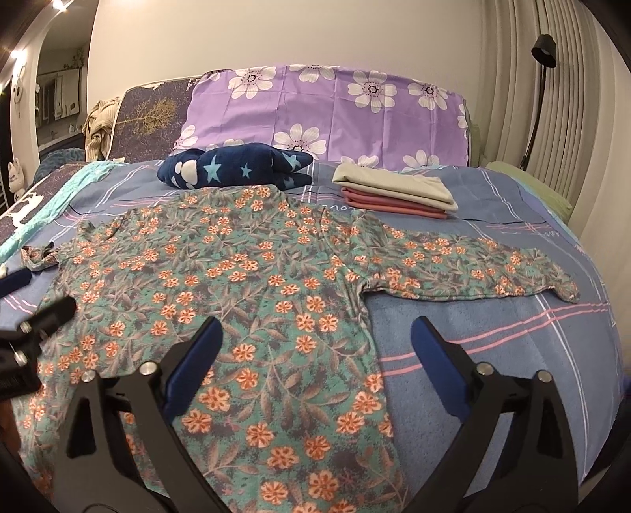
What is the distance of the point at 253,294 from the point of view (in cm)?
23.9

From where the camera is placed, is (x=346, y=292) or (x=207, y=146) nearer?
(x=346, y=292)

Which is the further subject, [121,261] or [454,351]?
[121,261]

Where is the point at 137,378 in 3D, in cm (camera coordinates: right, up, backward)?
(-5.7, -4.1, -5.3)

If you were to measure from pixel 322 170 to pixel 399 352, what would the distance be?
590 mm

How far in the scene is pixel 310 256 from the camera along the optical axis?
301 millimetres

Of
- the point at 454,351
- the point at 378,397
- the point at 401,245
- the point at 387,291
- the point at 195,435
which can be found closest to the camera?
the point at 454,351

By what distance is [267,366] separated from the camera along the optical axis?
17.5 cm

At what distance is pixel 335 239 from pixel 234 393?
229mm

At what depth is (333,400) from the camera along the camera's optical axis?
15.3 cm

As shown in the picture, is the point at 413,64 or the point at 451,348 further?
the point at 413,64

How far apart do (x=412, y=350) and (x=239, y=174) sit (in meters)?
0.407

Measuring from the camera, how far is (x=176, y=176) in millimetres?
504

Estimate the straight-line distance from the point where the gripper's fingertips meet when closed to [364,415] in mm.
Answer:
86

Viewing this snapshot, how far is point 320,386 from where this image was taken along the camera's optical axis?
0.534ft

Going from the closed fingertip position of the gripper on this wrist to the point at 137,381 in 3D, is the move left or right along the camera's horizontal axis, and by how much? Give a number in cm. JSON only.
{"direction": "left", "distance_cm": 5.7}

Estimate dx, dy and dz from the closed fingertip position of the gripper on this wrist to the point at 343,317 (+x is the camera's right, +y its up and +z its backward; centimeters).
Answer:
(2.4, -2.7, -9.0)

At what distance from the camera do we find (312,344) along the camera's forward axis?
195 millimetres

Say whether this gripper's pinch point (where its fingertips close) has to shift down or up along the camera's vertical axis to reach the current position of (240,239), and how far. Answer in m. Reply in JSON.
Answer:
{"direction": "up", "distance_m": 0.052}

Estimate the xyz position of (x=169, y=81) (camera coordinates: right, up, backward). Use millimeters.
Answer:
(-811, 935, -910)

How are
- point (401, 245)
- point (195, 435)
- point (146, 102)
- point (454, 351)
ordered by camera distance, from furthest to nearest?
1. point (146, 102)
2. point (401, 245)
3. point (195, 435)
4. point (454, 351)

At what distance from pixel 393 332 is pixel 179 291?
0.736 ft

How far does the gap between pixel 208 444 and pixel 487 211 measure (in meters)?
0.735

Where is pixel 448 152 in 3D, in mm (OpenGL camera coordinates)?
(669, 491, -1019)

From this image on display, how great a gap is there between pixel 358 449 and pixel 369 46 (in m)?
1.500

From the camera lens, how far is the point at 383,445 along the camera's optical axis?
0.119m

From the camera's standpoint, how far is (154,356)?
0.158 meters
